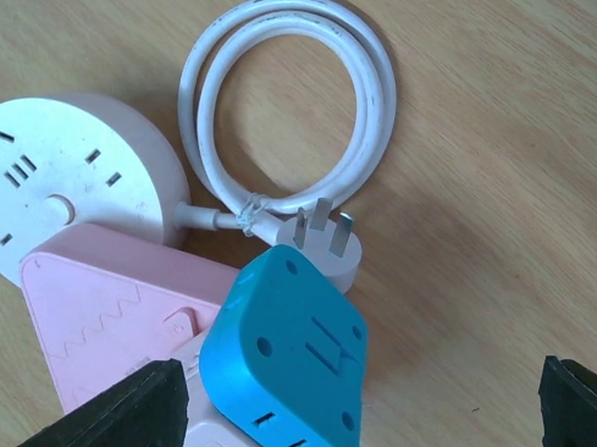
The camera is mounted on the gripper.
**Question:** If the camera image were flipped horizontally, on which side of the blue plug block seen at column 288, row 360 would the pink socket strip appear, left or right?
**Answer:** right

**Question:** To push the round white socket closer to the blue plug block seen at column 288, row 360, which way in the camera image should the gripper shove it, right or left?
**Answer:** right

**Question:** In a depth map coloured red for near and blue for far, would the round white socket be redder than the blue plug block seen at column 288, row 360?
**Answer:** no

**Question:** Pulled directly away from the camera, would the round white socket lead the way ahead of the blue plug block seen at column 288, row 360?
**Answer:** yes

